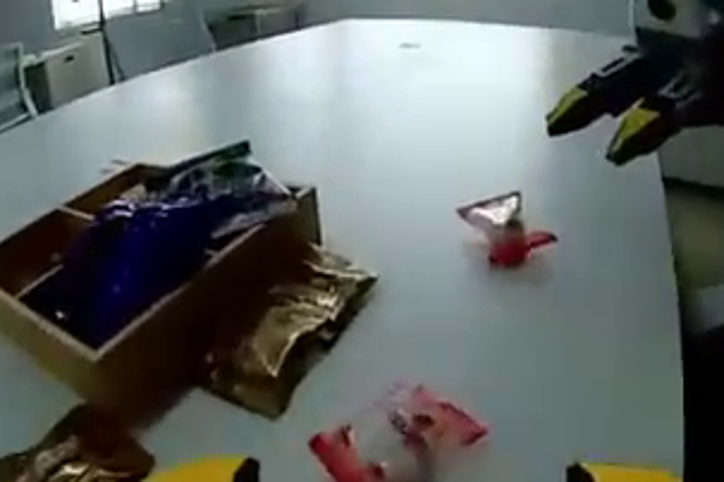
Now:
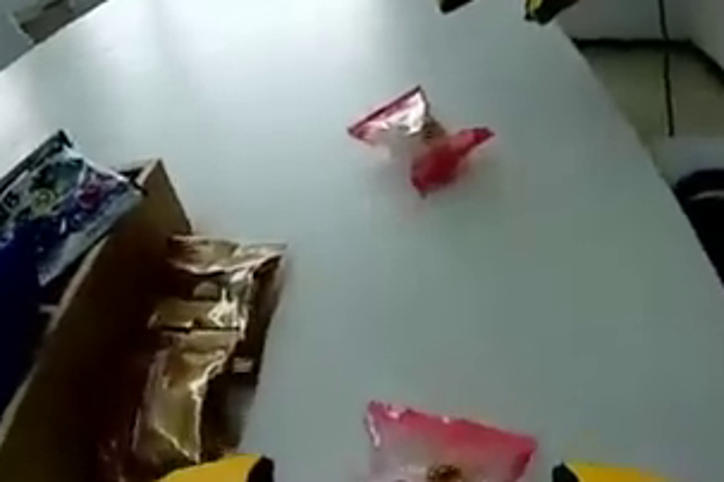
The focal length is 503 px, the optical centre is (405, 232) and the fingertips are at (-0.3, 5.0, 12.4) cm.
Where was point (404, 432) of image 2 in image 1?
[411, 393]
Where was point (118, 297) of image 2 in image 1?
[256, 265]
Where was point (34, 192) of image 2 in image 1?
[216, 175]
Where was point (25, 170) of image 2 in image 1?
[213, 158]
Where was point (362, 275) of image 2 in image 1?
[428, 308]
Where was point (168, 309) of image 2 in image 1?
[289, 285]
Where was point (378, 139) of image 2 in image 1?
[476, 221]
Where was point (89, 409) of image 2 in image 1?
[208, 326]
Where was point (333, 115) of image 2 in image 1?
[454, 193]
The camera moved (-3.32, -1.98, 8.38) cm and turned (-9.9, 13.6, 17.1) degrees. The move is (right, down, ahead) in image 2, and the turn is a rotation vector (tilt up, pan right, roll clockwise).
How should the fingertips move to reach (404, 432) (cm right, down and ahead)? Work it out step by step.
Match in image 1: (411, 393)
Lens distortion: small
With the camera's turn undone = (411, 393) rotated by (9.9, -13.6, -17.1) degrees = (327, 313)
Shift in y = 313 - 432 = -119 px
Pixels from centre = 313 - 232 = 81 px
Depth = (focal length * move down - pixels from centre * move ahead) / shift = (503 * (-1.98) - 81 * 8.38) / (-119) = (-995.94 - 678.78) / (-119) = -1674.72 / (-119) = 14.1 cm
Right of the camera ~ 0.0 cm
Down from the camera ~ 5.9 cm
From the fingertips = (right, down, depth) - fingertips = (0.0, 5.9, 14.1) - (-0.3, 5.0, 12.4) = (0.3, 0.9, 1.7) cm
Would the fingertips close on that exact spot? no
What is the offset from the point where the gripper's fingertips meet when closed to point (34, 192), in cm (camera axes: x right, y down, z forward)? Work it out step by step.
Match in image 1: (216, 175)
Lens distortion: too large to triangulate
Depth ~ 20.6 cm
Right of the camera ~ -19.1 cm
Down from the camera ~ -2.1 cm
From the fingertips = (right, down, depth) - fingertips = (-19.1, -2.1, 20.6) - (-0.3, 5.0, 12.4) = (-18.8, -7.1, 8.2) cm
Would the fingertips close on that exact spot? no
